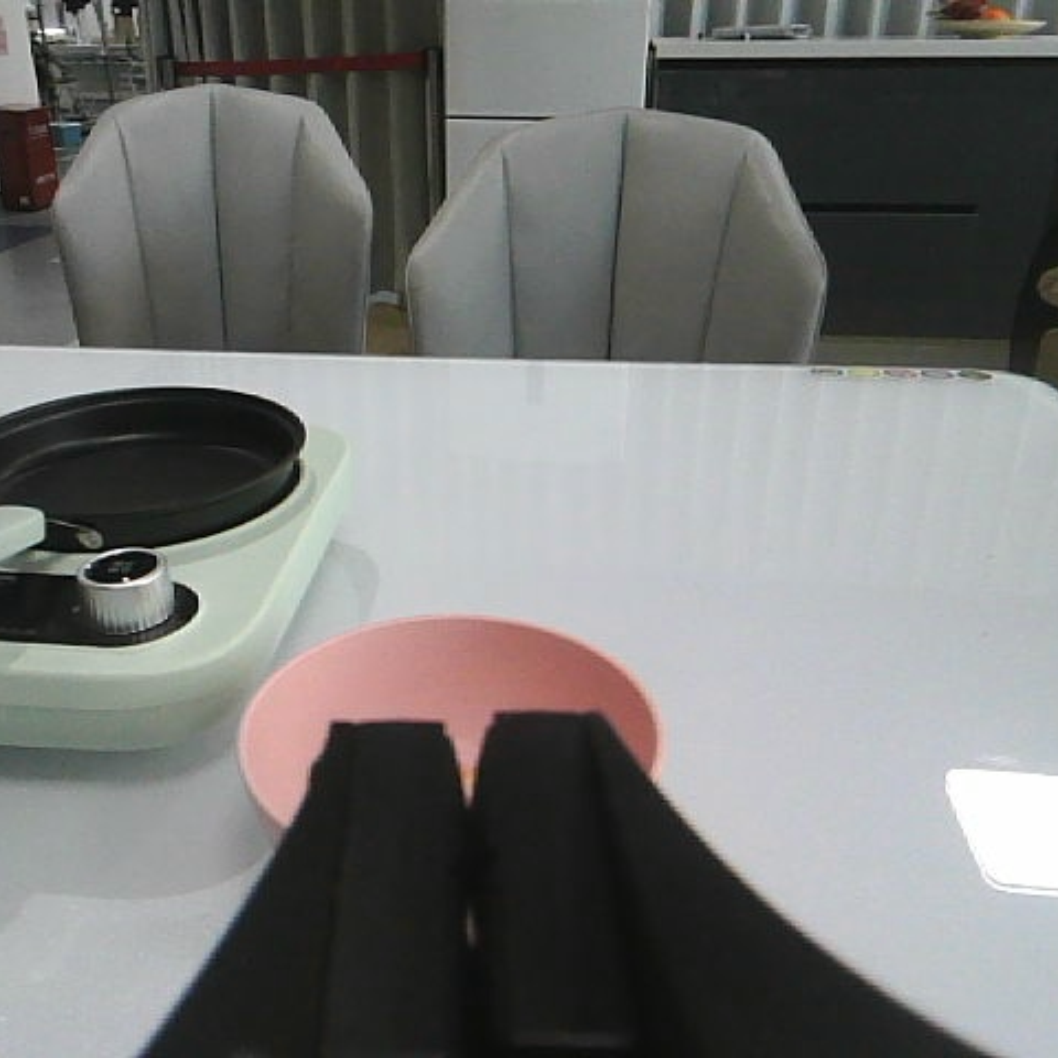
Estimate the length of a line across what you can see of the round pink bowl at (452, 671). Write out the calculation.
Real span ≈ 12.9 cm
Edge pixels: (240, 738), (634, 679)
Apparent span = √((634 - 240)² + (738 - 679)²) = 398 px
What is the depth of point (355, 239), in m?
1.69
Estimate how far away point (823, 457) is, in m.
0.70
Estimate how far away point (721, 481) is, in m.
0.66
